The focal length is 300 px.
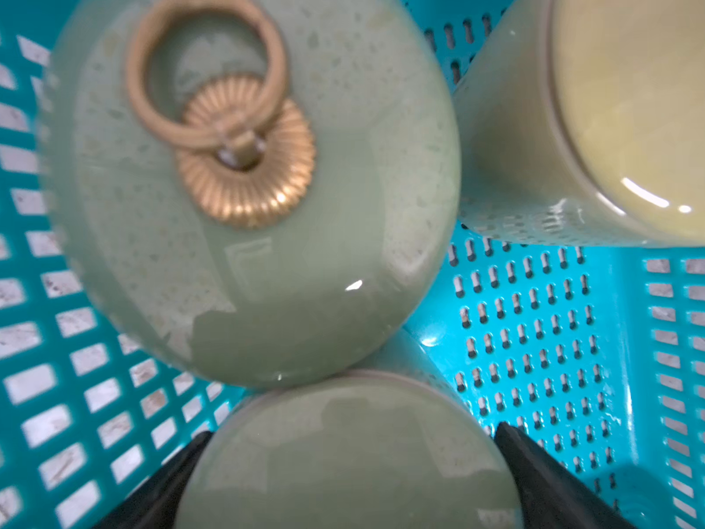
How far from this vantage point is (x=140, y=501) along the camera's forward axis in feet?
0.21

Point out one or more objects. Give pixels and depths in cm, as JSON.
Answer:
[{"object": "basket", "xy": [697, 366], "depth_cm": 12.4}]

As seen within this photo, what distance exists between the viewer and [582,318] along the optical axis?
0.14 meters

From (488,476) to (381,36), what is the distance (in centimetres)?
8.1

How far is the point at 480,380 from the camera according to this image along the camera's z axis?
14.6 cm

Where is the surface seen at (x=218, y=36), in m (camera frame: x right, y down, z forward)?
(-0.020, -0.032, 0.047)

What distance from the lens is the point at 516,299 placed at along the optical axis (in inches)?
5.70

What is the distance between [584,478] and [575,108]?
186 mm

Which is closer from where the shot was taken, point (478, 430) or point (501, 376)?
point (478, 430)

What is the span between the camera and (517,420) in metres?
0.15

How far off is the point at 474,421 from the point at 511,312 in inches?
3.76

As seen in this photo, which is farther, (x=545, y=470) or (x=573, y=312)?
(x=573, y=312)

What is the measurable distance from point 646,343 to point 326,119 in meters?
0.18

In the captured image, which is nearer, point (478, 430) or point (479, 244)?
point (478, 430)

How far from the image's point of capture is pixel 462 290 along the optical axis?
14.2 cm

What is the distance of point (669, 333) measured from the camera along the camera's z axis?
0.13 meters

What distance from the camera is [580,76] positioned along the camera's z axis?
50 millimetres

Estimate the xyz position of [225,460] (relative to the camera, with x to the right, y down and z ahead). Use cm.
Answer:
(-2.4, 3.6, 5.7)
